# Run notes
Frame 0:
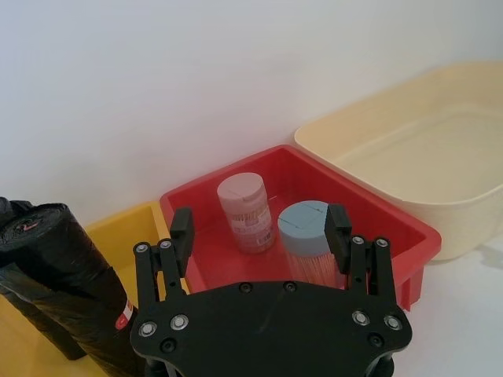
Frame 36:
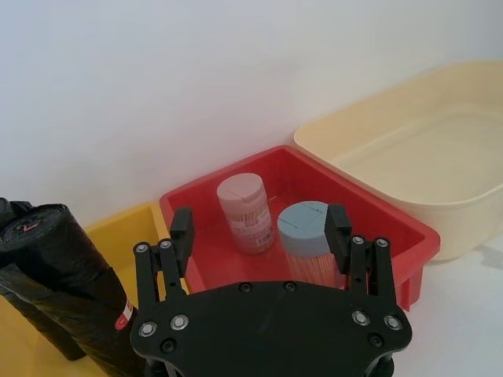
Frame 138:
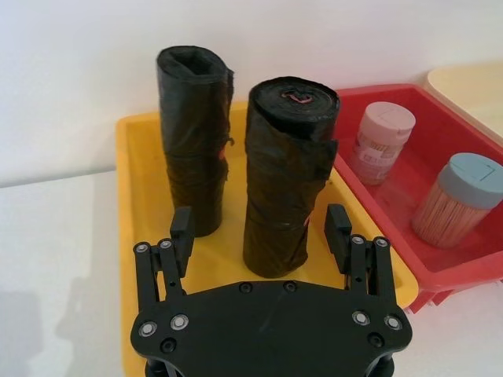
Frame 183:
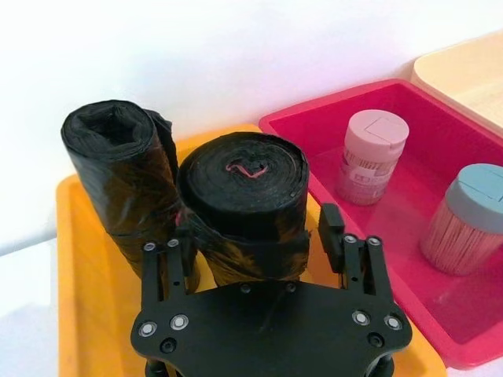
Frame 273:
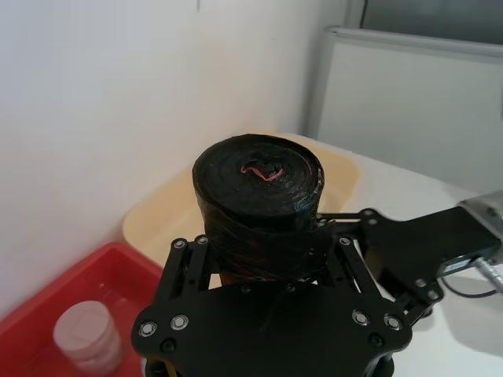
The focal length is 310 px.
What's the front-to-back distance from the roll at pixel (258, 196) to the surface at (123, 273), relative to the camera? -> About 29.9 centimeters
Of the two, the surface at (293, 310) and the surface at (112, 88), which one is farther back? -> The surface at (112, 88)
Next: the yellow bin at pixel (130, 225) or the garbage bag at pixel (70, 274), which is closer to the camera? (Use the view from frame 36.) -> The garbage bag
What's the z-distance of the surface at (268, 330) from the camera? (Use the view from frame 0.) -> About 10.1 centimeters
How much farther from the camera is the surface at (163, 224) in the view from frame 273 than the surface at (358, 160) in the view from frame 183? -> 22.6 centimeters
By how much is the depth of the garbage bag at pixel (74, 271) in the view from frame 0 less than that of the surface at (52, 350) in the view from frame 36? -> 12.0 centimeters
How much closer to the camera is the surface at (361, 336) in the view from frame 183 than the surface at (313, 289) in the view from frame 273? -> 2.1 centimeters
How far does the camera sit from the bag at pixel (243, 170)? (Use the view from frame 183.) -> About 11.2 centimeters
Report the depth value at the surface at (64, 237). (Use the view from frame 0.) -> About 18.5 centimeters
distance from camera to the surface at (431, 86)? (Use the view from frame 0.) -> About 54.5 centimeters
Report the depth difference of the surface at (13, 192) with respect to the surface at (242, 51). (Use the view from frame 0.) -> About -7.0 centimeters
